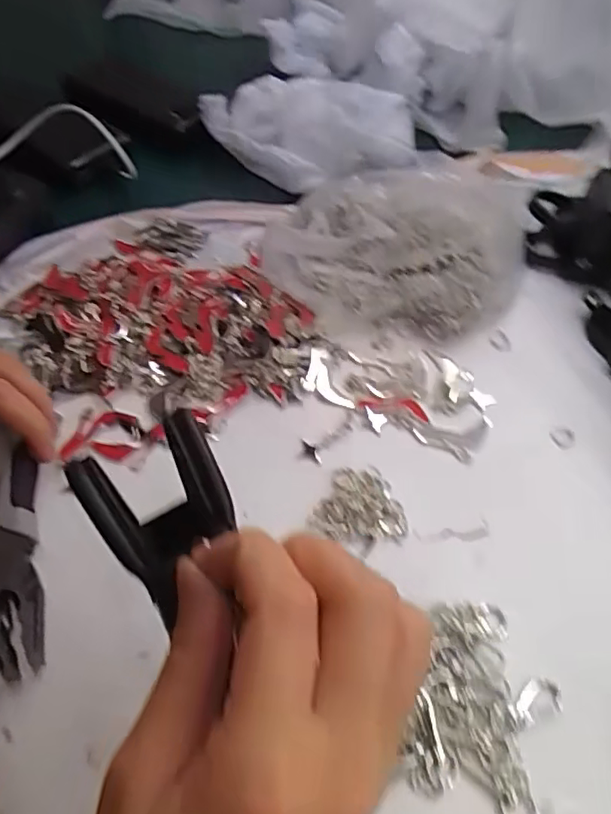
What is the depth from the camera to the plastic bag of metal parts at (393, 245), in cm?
42.8
